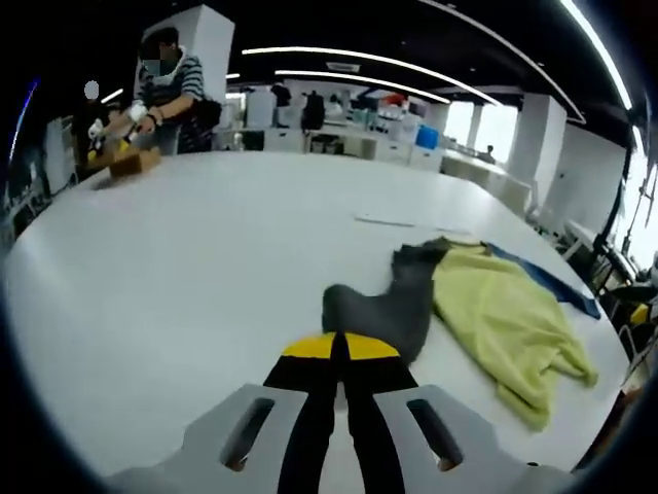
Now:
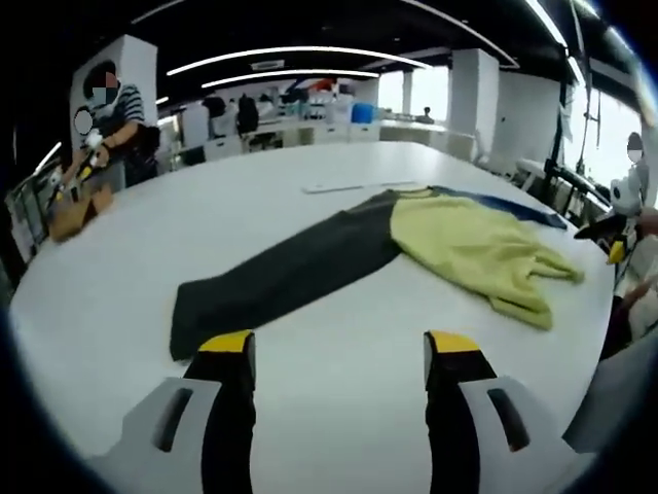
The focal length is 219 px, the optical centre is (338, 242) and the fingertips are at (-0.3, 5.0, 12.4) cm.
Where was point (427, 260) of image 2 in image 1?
[454, 325]
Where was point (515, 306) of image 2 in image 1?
[518, 398]
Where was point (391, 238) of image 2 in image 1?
[429, 292]
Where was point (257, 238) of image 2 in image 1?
[297, 258]
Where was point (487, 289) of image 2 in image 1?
[499, 373]
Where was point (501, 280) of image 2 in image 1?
[516, 366]
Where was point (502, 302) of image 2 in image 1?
[507, 390]
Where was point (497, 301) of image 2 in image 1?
[503, 388]
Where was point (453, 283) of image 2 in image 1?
[471, 356]
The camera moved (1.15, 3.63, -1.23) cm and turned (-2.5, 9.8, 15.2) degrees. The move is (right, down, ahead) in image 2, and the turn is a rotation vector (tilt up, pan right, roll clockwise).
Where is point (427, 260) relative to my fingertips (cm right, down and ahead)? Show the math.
Match in image 1: (454, 325)
Lens distortion: too large to triangulate
Depth by eye ~ 25.7 cm
Right of the camera ~ 11.1 cm
Down from the camera ~ 2.3 cm
From the fingertips = (right, down, depth) - fingertips = (11.1, 2.3, 25.7) - (-0.3, 5.0, 12.4) = (11.4, -2.7, 13.3) cm
Between the fingers? no
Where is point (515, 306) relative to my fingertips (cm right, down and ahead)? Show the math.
Match in image 1: (518, 398)
Lens distortion: too large to triangulate
Depth by eye ~ 18.1 cm
Right of the camera ~ 20.4 cm
Down from the camera ~ 7.4 cm
From the fingertips = (right, down, depth) - fingertips = (20.4, 7.4, 18.1) - (-0.3, 5.0, 12.4) = (20.7, 2.4, 5.7) cm
Between the fingers? no
